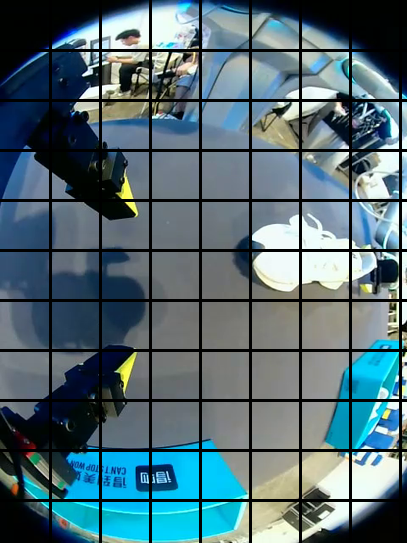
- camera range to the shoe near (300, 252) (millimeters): 212
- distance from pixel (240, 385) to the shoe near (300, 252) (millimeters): 220
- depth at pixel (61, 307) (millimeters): 191
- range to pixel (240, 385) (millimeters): 246
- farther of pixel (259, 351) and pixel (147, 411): pixel (259, 351)
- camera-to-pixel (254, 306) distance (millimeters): 267
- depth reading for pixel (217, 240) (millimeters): 261
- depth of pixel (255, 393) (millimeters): 252
